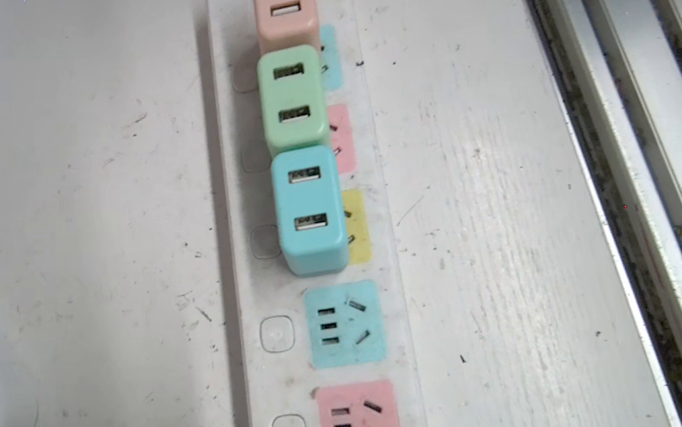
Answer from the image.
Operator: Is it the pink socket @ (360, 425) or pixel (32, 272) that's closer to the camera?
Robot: Measured from the camera, the closer of the pink socket @ (360, 425) and pixel (32, 272) is the pink socket @ (360, 425).
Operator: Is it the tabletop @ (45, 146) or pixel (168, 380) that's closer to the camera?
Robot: Measured from the camera, the closer of the tabletop @ (45, 146) and pixel (168, 380) is pixel (168, 380).
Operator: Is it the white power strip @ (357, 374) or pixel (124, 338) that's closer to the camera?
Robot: Measured from the camera, the closer of the white power strip @ (357, 374) and pixel (124, 338) is the white power strip @ (357, 374).
